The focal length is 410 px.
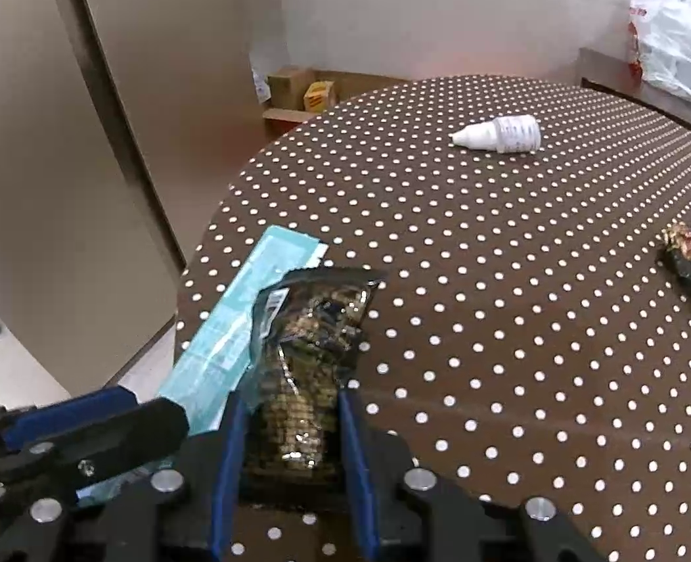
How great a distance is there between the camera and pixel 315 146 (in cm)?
27.4

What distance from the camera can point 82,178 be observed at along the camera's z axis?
2.174ft

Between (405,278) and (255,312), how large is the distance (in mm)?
68

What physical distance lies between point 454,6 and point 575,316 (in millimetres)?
1138

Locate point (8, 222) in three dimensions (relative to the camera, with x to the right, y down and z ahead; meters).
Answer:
(-0.600, -0.119, 0.540)

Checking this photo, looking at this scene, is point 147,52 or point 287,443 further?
point 147,52

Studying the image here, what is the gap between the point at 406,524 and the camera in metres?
0.07

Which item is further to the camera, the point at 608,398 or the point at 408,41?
the point at 408,41

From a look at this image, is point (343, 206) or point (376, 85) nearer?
point (343, 206)

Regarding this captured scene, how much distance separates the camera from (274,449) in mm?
109

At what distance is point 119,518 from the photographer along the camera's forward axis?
0.06 m

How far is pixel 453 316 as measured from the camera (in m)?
0.16

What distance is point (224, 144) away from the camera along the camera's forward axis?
3.305 ft

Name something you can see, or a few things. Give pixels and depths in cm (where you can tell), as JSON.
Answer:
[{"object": "dark snack packet", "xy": [305, 363], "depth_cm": 12.8}, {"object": "white plastic bag", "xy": [680, 41]}, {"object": "small white bottle", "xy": [502, 134], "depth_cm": 24.2}, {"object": "teal wrapper", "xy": [220, 323], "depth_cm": 16.5}, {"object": "bench", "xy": [581, 389], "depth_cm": 13.3}]

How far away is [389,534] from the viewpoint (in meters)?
0.07

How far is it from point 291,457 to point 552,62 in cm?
119.8

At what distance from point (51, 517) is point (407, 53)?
1333 mm

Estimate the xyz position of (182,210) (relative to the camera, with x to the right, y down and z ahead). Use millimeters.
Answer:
(-400, -182, 942)
